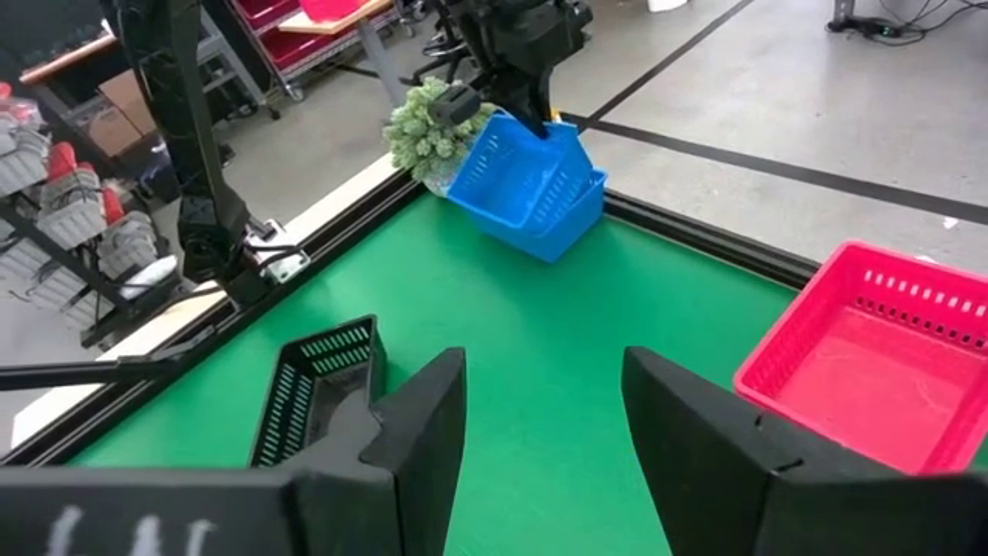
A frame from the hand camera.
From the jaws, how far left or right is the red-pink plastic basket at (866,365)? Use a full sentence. The left-right offset of the red-pink plastic basket at (866,365) with respect to the end effector is 25.3 centimeters right.
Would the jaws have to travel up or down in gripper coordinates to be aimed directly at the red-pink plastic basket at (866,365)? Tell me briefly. Shift down.
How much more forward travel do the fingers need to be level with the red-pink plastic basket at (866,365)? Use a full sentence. The approach-axis offset between the TCP and the red-pink plastic basket at (866,365) is 21.6 centimeters.
